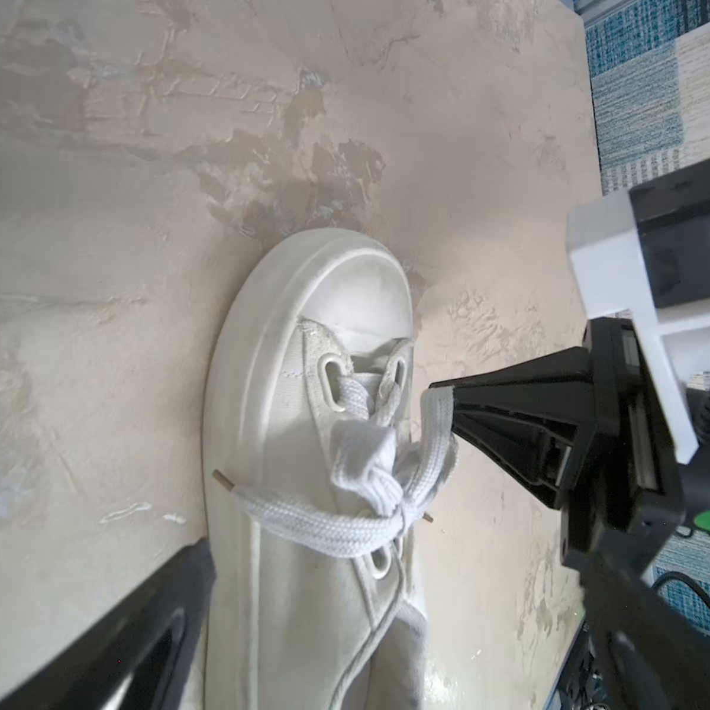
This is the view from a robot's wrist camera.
**Question:** Check whether the white sneaker at (x=322, y=486) sits less than 0.03 m away from the jaw tips. Answer yes or no.
**Answer:** no

